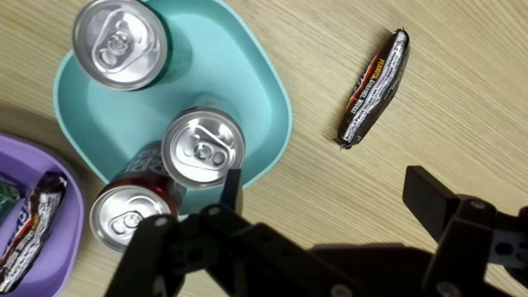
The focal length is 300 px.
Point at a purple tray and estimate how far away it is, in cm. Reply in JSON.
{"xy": [54, 264], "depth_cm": 30.8}
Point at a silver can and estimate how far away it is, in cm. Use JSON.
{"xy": [202, 148], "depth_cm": 19.7}
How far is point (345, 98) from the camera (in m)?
0.313
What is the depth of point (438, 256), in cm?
8.4
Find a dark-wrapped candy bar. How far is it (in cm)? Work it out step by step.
Position in the image: (373, 89)
Edge pixels: (339, 145), (409, 37)
Apparent size = √((409 - 339)² + (145 - 37)²) = 129 px
Physical size ≈ 11.8 cm
Depth = focal length × physical size / apparent size = 300 × 11.8 / 129 = 27.4 cm
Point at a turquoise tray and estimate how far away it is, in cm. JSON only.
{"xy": [214, 49], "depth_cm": 28.3}
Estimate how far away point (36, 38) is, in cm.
26.1
